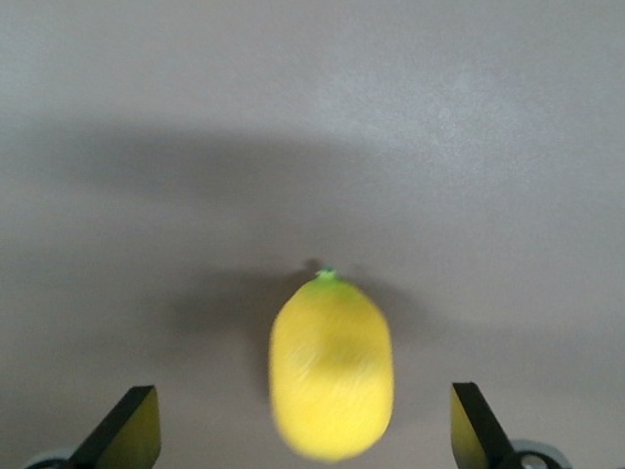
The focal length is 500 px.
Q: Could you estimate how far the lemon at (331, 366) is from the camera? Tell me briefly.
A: The range from the camera to the lemon at (331, 366) is 9.0 inches.
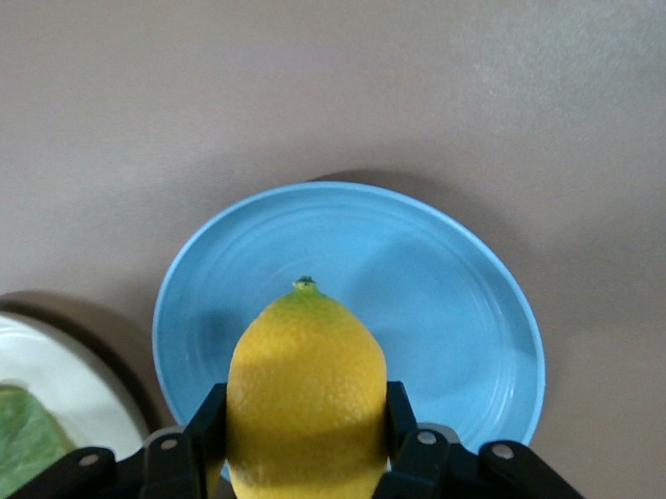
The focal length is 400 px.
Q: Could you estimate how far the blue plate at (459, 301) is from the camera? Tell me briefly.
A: The range from the camera to the blue plate at (459, 301) is 7.9 inches.
